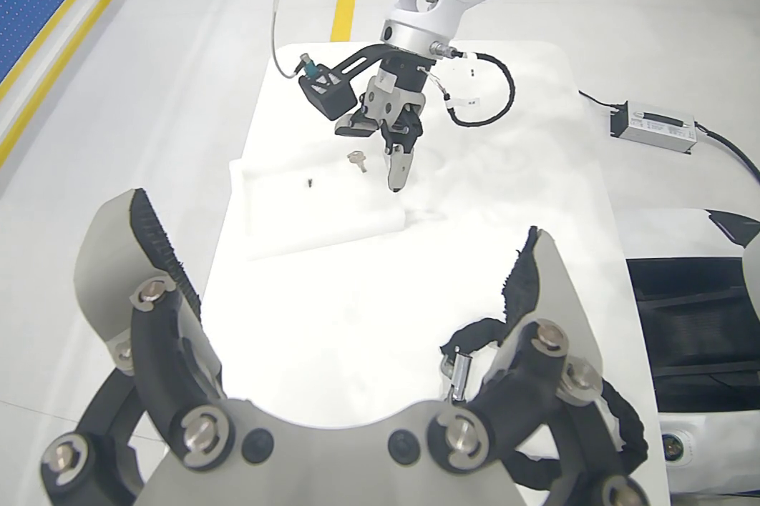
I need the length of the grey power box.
0.297 m
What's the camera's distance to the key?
0.567 m
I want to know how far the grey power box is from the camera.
1.187 m
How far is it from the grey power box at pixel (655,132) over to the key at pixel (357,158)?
1.304 m
